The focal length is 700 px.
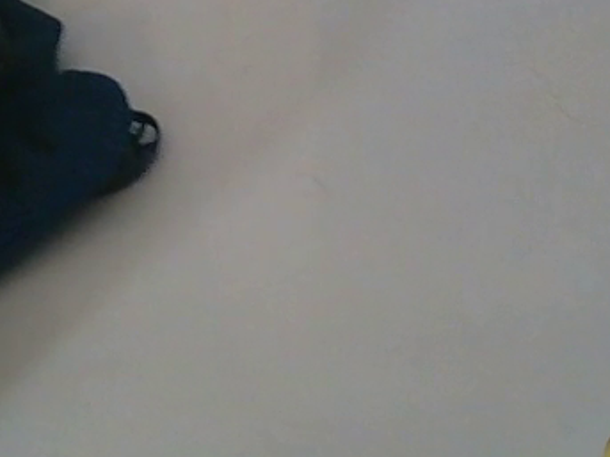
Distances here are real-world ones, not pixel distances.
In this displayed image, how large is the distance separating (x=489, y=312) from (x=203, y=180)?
10.0 cm

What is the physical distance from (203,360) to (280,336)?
2.2 cm

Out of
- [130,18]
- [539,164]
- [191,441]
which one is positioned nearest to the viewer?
[191,441]

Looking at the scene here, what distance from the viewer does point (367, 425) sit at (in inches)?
7.12

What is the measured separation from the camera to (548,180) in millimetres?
228

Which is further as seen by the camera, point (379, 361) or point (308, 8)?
point (308, 8)

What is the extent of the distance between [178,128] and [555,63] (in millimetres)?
140

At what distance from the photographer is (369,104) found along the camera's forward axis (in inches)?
9.96

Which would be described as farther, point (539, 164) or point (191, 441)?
point (539, 164)

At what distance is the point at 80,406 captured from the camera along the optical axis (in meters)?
0.186

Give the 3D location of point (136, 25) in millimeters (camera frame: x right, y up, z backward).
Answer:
(-71, 86, -288)

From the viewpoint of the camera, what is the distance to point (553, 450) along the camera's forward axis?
17.6cm

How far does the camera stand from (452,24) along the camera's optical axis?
0.279 meters

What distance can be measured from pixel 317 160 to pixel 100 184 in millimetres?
72

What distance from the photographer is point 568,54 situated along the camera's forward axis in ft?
0.868

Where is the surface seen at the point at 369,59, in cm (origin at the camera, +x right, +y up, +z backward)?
(2.4, 6.4, -26.8)

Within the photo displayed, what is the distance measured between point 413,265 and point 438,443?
0.054 metres

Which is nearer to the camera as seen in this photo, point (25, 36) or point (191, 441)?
point (191, 441)

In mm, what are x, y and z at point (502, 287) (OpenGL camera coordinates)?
(56, -17, -205)

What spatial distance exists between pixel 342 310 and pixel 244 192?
0.054 m

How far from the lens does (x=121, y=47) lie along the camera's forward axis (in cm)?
28.0

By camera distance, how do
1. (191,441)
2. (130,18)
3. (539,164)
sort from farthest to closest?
(130,18), (539,164), (191,441)

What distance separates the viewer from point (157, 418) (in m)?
0.183
